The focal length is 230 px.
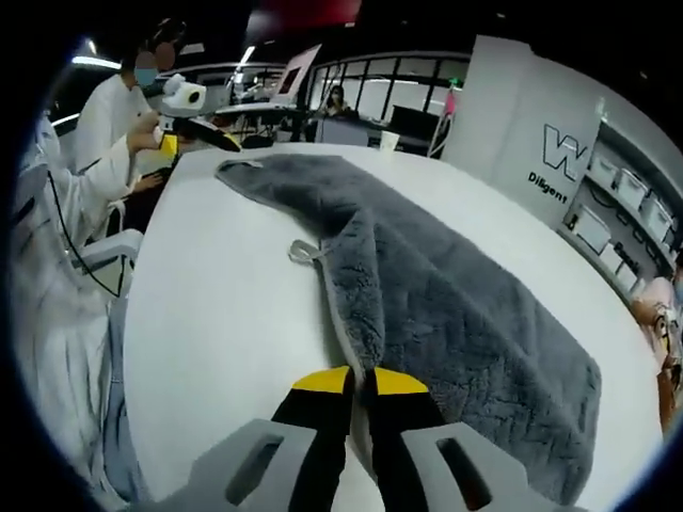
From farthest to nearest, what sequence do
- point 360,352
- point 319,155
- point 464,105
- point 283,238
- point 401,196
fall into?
1. point 464,105
2. point 319,155
3. point 401,196
4. point 283,238
5. point 360,352

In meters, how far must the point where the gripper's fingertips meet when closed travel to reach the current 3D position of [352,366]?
0.014

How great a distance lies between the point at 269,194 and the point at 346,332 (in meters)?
0.250

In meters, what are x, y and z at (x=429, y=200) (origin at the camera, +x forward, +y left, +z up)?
(0.448, -0.163, 0.140)

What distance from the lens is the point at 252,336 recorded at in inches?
5.55

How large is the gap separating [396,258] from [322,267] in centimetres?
6.5

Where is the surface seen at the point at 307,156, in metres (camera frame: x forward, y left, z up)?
(0.502, 0.110, 0.268)

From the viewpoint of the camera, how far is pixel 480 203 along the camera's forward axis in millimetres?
569

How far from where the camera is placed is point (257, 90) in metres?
3.081

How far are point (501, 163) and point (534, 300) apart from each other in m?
2.605

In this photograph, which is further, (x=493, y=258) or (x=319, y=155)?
(x=319, y=155)

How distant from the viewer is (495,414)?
10.8cm

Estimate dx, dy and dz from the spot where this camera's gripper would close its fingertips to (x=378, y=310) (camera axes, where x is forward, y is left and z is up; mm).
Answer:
(20, -6, 25)

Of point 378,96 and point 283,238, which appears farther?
point 378,96

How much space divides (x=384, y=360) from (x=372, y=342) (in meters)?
0.014

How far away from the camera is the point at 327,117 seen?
2.572 m

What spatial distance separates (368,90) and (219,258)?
539.1 cm

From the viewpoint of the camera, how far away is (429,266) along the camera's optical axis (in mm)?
196

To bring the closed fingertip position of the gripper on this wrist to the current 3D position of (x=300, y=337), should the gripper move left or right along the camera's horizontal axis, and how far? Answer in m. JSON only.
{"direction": "left", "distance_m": 0.048}

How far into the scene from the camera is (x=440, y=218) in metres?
0.376

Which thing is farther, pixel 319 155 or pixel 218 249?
pixel 319 155

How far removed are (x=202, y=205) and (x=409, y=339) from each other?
0.307m

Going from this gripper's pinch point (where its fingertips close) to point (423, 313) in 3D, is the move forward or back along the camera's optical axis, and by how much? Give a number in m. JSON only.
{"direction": "forward", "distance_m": 0.032}

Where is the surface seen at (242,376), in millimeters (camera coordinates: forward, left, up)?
(117, 69, -69)

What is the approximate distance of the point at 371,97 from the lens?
390.8 centimetres

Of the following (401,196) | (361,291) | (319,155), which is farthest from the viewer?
(319,155)

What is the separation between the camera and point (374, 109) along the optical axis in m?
3.966
